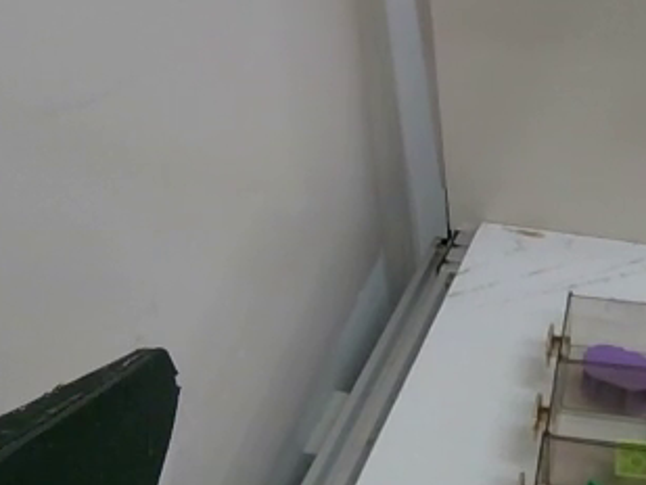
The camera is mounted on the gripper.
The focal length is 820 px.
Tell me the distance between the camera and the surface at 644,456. 0.582 meters.
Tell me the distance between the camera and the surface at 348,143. 0.812 meters.
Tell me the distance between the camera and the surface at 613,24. 0.691 meters.
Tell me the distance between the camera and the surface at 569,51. 0.723 meters.
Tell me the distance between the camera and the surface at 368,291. 0.937 meters.
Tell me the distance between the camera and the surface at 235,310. 0.634 meters.
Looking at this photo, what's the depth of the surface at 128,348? 0.510 meters.
